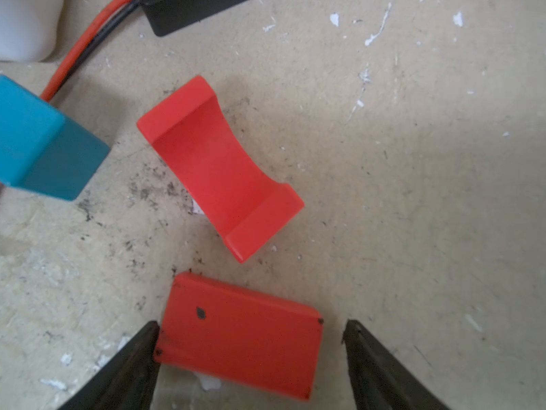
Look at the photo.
If the photo were rotated 180 degrees, which side of the red arch seen at (220, 166) would the blue cube seen at (28, 138) be on, right or left?
A) right B) left
=> A)
From the camera's view, which of the two is not the leftmost: the blue cube seen at (28, 138) or the red arch seen at (220, 166)?
A) the blue cube B) the red arch
=> B)
